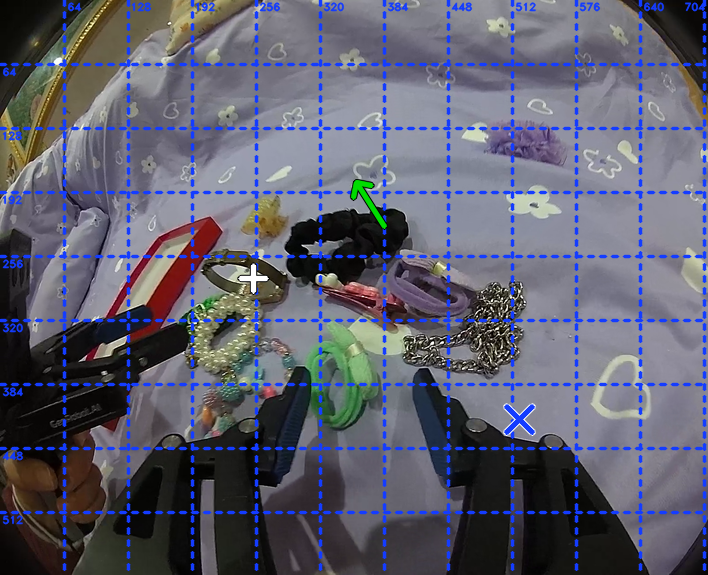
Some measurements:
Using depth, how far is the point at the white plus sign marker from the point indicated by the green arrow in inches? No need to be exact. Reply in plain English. They're about 5 inches apart.
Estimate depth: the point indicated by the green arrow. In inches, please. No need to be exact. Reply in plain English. 9 inches from the camera.
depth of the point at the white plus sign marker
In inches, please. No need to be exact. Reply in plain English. Estimated at 9 inches.
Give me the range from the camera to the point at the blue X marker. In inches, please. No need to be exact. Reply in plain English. Estimated at 4 inches.
